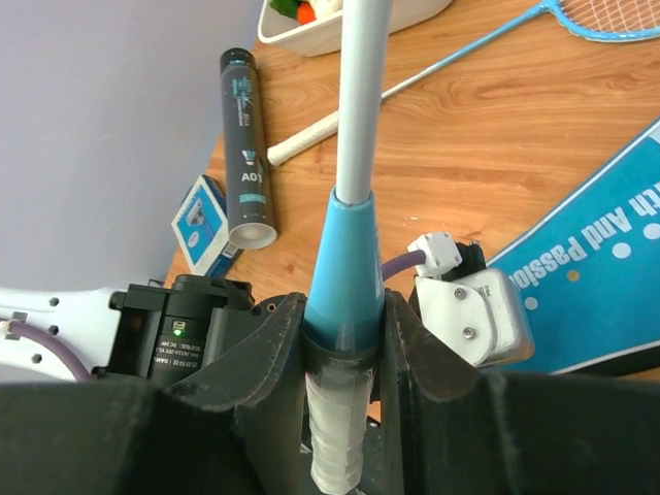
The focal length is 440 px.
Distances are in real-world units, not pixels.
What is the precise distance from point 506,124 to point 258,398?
0.439 metres

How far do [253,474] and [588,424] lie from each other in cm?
4.9

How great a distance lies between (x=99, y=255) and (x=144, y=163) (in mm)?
189

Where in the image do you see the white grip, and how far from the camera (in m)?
(337,423), 0.139 m

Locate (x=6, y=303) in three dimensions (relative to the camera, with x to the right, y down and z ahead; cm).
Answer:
(-19.8, 3.4, 27.3)

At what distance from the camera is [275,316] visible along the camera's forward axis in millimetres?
114

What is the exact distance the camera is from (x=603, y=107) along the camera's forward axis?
37.3cm

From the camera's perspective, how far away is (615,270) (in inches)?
12.49

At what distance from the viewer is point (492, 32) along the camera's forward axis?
0.473 meters

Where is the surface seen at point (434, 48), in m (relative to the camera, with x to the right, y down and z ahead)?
(0.128, -0.242, 0.532)

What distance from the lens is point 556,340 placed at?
329 millimetres

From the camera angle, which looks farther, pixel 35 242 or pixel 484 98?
pixel 35 242

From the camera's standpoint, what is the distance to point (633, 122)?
353mm

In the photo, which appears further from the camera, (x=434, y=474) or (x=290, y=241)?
(x=290, y=241)

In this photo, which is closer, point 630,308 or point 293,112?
point 630,308

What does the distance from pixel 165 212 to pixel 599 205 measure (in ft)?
2.502

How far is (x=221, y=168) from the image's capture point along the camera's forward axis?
824 mm

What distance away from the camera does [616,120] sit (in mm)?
363
